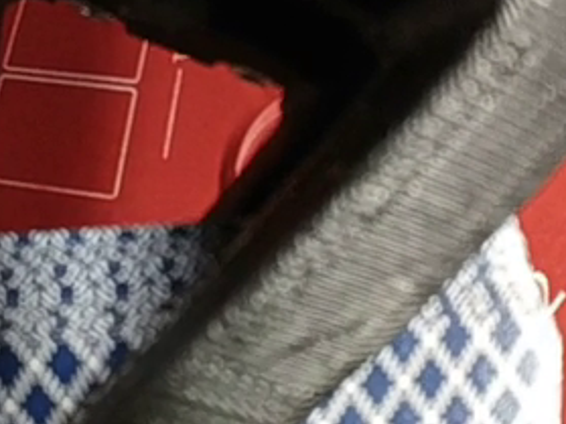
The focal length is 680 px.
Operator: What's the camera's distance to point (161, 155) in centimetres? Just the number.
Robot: 19.9
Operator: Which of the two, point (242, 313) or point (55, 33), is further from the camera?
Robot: point (55, 33)
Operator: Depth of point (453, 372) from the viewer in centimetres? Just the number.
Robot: 5.3
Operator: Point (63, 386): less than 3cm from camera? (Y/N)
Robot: N
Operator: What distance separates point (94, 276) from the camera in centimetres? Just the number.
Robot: 5.1
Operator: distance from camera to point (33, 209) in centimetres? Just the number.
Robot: 19.3
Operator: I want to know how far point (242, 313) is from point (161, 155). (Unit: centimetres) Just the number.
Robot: 16.5
